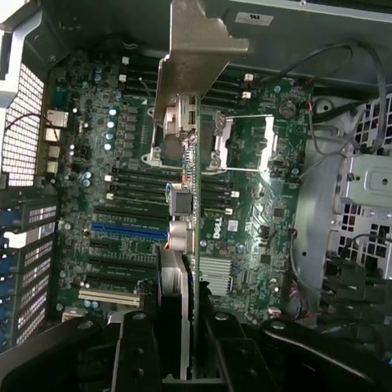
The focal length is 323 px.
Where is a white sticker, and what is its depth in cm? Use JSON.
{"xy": [254, 17], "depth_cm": 27.3}
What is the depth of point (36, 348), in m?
0.087
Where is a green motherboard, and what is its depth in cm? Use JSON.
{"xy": [215, 232], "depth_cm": 38.9}
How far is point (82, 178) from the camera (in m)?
0.384
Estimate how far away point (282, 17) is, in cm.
26.6
